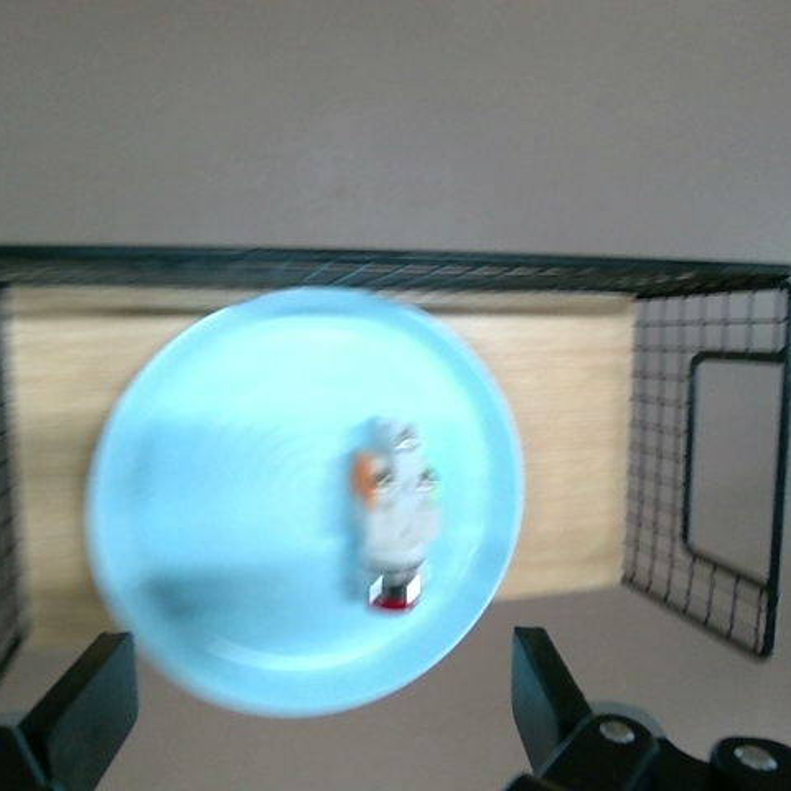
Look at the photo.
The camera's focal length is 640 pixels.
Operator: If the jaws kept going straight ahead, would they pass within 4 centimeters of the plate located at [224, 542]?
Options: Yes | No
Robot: No
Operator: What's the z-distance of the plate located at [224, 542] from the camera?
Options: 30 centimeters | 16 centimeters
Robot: 30 centimeters
